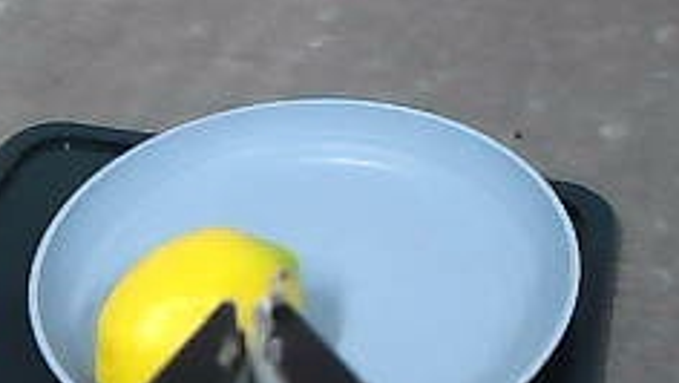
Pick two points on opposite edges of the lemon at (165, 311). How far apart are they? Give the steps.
Actual span ≈ 6.9 cm
Edges: (100, 348), (281, 248)
Span in pixels = √((281 − 100)² + (348 − 248)²) = 207 px
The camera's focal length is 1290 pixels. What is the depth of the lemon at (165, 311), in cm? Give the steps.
Distance from the camera = focal length × actual span ÷ span in pixels = 1290 × 6.9 ÷ 207 = 43.0 cm
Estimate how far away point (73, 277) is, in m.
0.481
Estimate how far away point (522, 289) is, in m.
0.469
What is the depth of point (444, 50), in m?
0.628
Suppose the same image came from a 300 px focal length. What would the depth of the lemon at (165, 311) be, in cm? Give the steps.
Distance from the camera = focal length × actual span ÷ span in pixels = 300 × 6.9 ÷ 207 = 10.0 cm
